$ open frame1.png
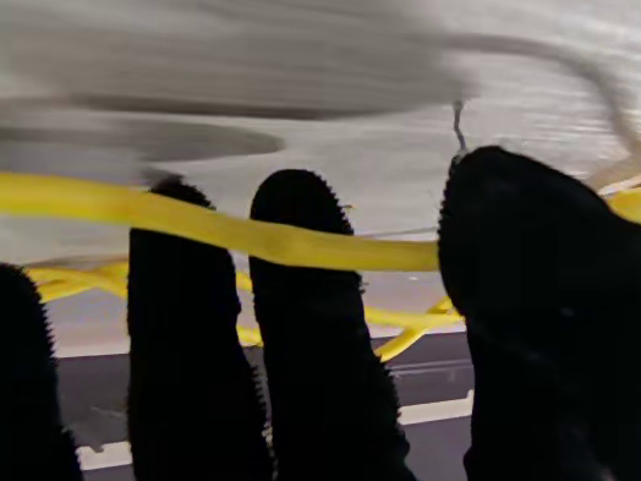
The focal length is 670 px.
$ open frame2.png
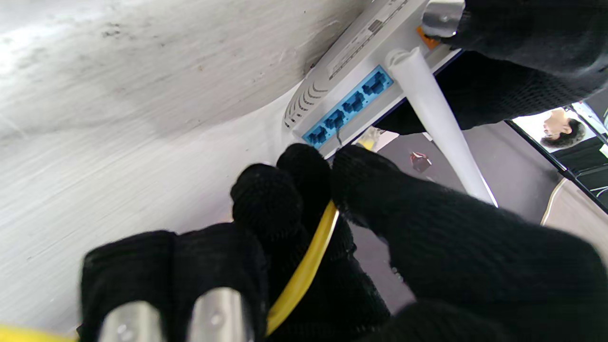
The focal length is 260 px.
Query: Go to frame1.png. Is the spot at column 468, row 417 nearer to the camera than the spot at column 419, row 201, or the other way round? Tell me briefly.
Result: The spot at column 419, row 201 is nearer.
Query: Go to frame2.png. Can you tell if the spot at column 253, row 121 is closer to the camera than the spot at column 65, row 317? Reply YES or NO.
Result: YES.
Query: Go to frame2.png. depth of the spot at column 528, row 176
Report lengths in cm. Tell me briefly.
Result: Its depth is about 79.4 centimeters.
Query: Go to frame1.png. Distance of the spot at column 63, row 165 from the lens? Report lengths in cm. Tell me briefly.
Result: Roughly 11.4 centimeters from the viewpoint.
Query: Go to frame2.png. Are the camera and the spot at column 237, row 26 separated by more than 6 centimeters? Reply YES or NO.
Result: YES.
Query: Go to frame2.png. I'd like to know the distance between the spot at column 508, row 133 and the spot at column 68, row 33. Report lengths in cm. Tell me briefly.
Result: roughly 110.0 centimeters
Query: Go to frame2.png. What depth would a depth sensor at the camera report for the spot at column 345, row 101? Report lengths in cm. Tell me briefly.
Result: I'd estimate 14.5 centimeters.
